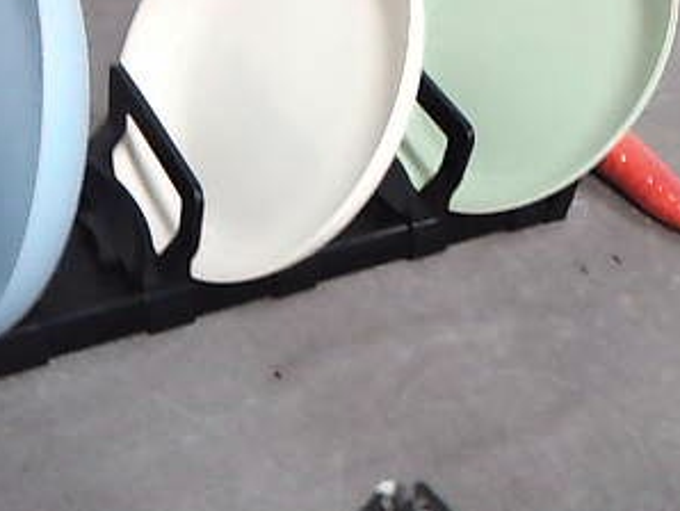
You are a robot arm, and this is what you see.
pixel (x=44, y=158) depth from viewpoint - 15 inches
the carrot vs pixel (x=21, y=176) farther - the carrot
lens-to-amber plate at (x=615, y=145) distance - no amber plate visible
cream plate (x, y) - (x=270, y=67)
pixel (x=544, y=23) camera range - 22 inches
